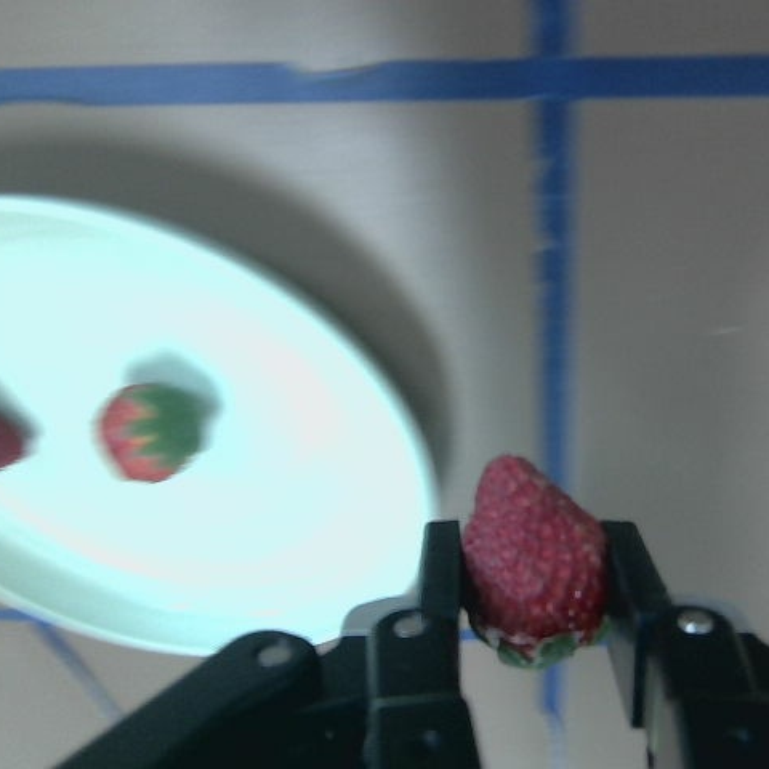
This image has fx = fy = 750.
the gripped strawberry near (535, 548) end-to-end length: 3.5cm
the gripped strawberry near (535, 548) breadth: 2.5cm
